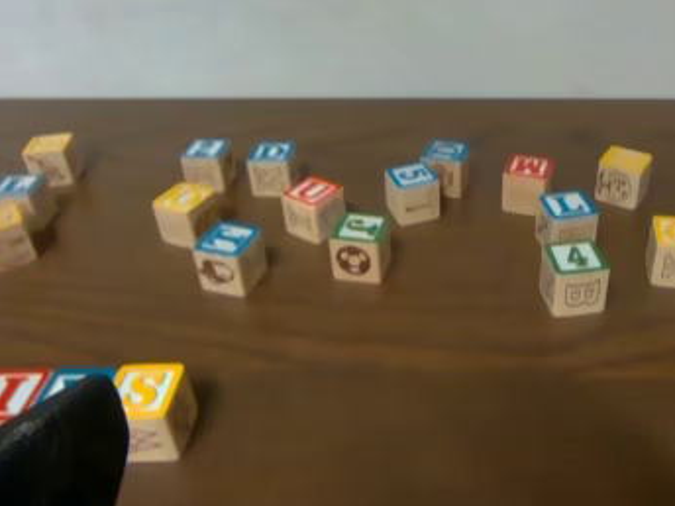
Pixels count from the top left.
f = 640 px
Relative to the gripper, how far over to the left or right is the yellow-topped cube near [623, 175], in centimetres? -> From here, 13.0 centimetres right.
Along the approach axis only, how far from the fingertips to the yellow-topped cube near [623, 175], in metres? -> 0.332 metres more.
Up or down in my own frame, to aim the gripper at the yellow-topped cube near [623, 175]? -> The gripper should go down.
